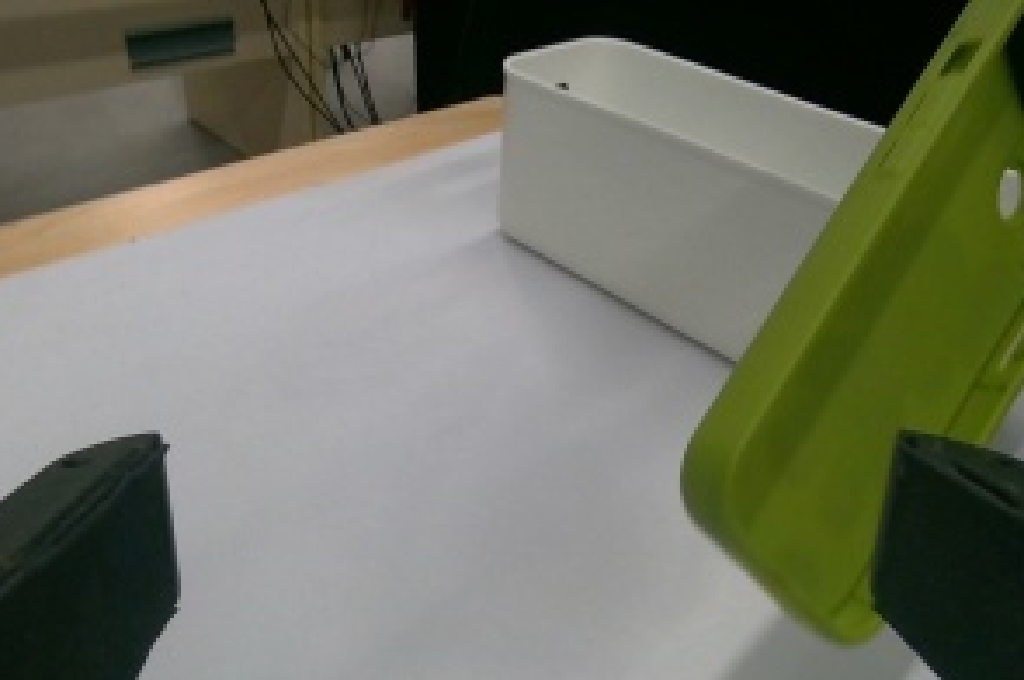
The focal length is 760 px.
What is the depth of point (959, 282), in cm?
19.1
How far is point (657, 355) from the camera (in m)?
0.365
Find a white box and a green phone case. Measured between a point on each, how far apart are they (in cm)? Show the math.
White box: at (675, 171), depth ≈ 33.3 cm
Green phone case: at (918, 313), depth ≈ 18.2 cm
Difference across the image ≈ 8.4 cm
Depth difference = 33.3 - 18.2 = 15.1 cm
Total distance = √(difference across the image² + depth difference²) = √(8.4² + 15.1²) = 17.3 cm
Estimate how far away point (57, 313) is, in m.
0.358
